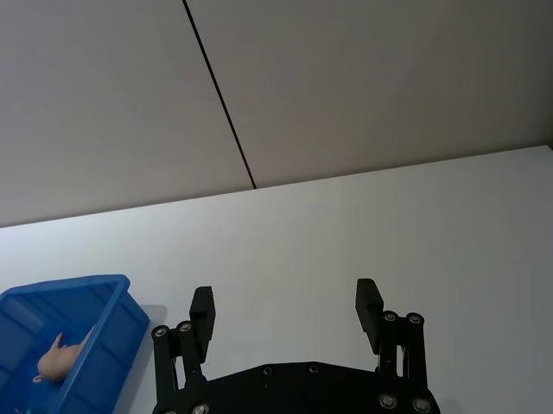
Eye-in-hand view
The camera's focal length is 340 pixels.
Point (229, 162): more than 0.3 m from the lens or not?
yes
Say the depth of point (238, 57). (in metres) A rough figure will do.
around 0.44 m
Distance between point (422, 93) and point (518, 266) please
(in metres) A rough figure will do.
around 0.24 m
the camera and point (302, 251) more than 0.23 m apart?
yes
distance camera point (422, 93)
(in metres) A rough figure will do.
around 0.44 m
